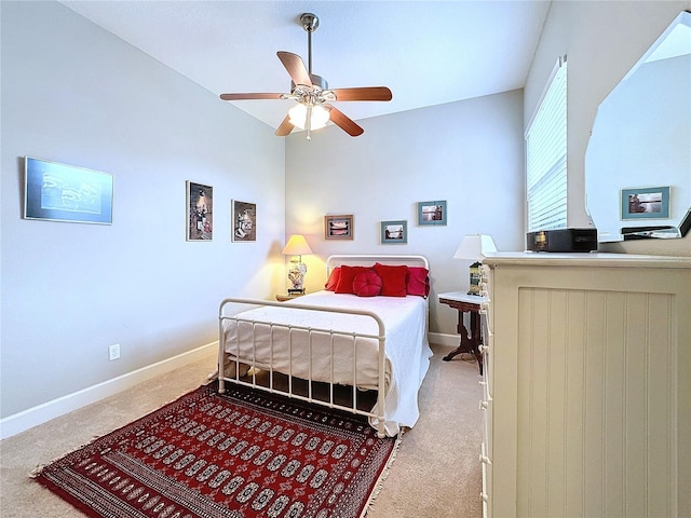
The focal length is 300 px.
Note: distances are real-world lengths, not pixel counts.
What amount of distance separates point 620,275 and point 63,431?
2.98 m

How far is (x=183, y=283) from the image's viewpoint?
304 centimetres

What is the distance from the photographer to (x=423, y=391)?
2.49m

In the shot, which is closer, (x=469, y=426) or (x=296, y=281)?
(x=469, y=426)

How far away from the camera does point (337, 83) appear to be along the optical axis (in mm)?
3070

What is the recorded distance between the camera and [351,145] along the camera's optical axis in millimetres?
4031

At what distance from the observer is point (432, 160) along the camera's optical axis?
3629 millimetres

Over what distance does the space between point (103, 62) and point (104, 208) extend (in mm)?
1145

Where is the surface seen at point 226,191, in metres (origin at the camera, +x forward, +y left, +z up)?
(3.52, 1.39, 0.79)

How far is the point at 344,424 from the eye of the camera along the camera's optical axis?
6.51ft

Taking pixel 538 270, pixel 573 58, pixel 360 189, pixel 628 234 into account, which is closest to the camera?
pixel 538 270

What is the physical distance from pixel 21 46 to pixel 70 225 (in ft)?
3.73

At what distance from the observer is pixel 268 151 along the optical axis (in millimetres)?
4168

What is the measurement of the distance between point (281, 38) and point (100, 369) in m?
2.98

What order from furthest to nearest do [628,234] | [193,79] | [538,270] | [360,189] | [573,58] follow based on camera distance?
[360,189] > [193,79] > [573,58] > [628,234] > [538,270]

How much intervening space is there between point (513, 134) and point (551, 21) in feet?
4.24

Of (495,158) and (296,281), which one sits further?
(296,281)

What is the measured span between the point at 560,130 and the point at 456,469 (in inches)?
85.4

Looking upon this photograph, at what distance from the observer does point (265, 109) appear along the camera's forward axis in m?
3.69

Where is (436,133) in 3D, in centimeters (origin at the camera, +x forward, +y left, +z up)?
(360, -108, 150)

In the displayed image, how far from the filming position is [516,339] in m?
0.88

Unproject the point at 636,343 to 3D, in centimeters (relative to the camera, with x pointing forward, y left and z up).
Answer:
(78, -75, -22)

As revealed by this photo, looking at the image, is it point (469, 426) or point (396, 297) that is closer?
point (469, 426)
